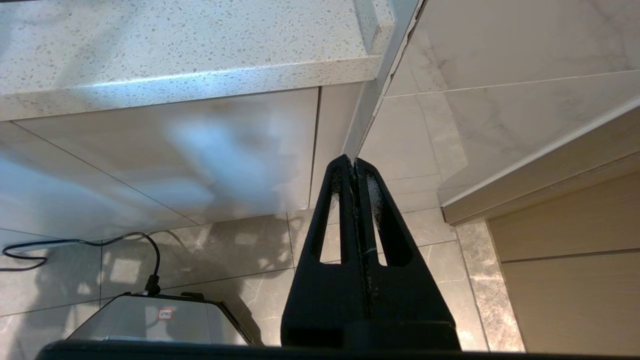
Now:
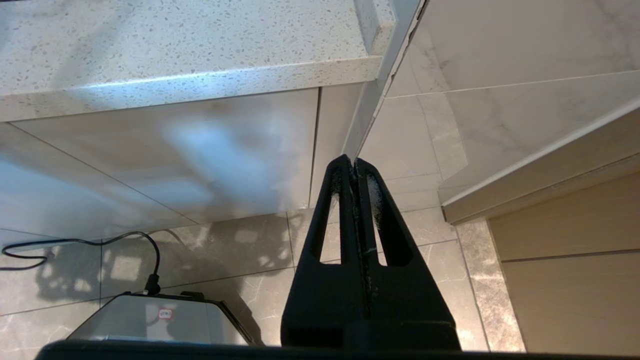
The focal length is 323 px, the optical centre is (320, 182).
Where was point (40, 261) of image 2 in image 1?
[40, 262]
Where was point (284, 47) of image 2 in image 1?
[285, 46]
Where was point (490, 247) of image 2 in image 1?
[489, 248]
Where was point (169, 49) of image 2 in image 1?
[172, 48]
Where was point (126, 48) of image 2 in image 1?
[129, 48]
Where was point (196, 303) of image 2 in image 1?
[196, 304]
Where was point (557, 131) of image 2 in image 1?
[555, 131]
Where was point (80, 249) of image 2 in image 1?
[80, 250]
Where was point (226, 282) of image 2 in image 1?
[226, 282]
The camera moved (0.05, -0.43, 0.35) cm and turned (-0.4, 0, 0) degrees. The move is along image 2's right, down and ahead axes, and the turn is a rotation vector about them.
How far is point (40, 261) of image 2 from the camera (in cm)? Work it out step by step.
Match in image 1: (40, 262)
Lens distortion: small
Corrected for the turn = (40, 262) rotated by (0.4, 0, 0) degrees = (40, 260)
Disparity in y = 260 - 261 = -1 px, too small to triangulate
Depth ≈ 107.0 cm
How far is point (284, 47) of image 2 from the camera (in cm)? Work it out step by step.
Match in image 1: (285, 46)
Lens distortion: small
Corrected for the turn = (285, 46) rotated by (0.4, 0, 0) degrees = (285, 43)
Disparity in y = 43 - 47 = -4 px, too small to triangulate
Depth ≈ 29.6 cm
